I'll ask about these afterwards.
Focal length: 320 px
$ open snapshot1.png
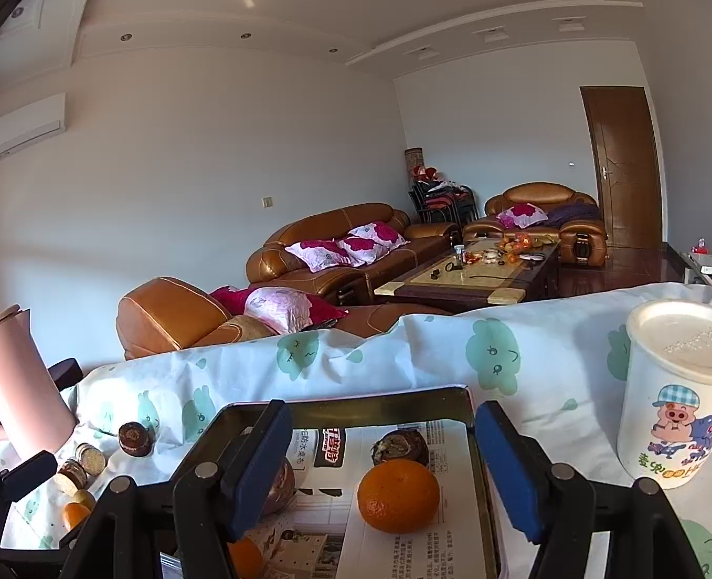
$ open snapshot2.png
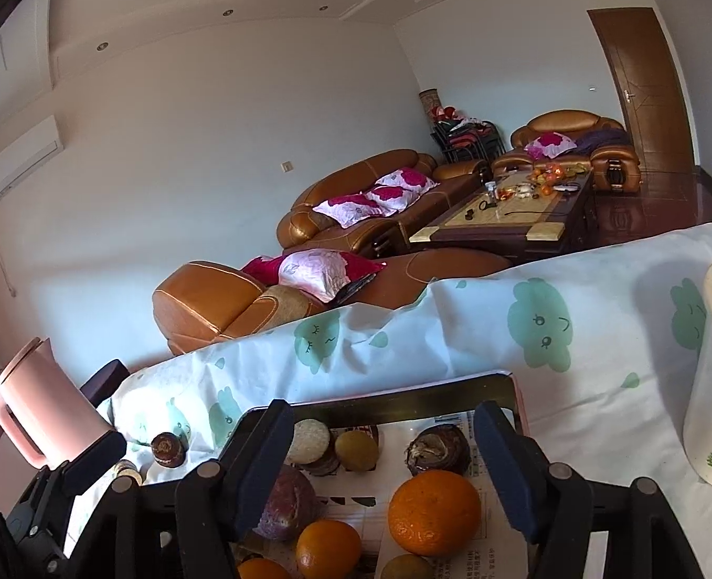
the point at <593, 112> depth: 2.6 m
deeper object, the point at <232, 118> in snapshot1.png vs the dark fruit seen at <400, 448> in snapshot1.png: The point at <232, 118> in snapshot1.png
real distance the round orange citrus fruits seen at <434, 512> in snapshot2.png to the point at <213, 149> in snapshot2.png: 2.8 m
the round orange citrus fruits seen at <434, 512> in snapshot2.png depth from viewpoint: 0.1 m
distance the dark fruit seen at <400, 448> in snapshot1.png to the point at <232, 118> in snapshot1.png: 3.1 m
